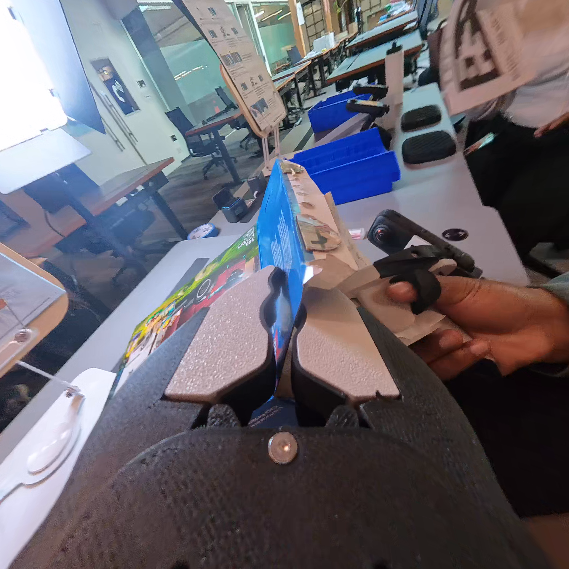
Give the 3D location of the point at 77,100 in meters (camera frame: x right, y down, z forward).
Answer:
(-0.396, -0.353, 0.456)

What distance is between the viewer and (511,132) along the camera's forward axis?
751 millimetres

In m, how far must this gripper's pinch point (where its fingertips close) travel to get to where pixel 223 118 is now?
3.204

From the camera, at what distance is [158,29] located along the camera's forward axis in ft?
14.061

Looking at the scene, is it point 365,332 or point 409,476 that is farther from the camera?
point 365,332

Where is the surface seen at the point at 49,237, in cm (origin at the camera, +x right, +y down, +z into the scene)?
(-127.6, -25.5, 129.7)

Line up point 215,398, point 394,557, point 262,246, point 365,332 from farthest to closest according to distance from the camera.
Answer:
point 262,246
point 365,332
point 215,398
point 394,557

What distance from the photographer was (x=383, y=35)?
8.466 feet

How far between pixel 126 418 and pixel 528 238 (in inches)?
42.62

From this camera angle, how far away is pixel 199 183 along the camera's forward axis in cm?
397.1

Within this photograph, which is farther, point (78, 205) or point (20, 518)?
point (78, 205)

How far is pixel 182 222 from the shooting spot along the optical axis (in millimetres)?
2988

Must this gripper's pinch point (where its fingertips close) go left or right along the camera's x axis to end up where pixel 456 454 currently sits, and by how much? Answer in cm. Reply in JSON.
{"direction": "right", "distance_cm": 3.8}

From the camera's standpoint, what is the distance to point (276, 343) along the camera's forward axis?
0.128m

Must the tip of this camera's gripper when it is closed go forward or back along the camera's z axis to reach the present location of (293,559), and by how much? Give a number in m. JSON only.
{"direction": "back", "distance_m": 0.107}

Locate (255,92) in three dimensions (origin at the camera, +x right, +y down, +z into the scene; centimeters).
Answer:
(-10.5, -69.0, 85.7)

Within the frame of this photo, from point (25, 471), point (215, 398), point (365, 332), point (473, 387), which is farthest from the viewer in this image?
point (25, 471)

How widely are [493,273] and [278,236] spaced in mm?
326

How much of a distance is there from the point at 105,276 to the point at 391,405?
3.146m

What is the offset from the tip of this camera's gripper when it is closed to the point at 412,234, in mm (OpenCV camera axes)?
(141, -46, 119)

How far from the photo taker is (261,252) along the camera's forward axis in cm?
20.0

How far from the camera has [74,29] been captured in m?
3.776

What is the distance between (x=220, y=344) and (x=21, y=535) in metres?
0.441

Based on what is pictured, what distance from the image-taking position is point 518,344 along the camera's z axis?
185 mm

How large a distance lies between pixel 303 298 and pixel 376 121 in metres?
1.024

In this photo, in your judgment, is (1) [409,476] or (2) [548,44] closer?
(1) [409,476]

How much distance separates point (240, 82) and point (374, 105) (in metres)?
0.444
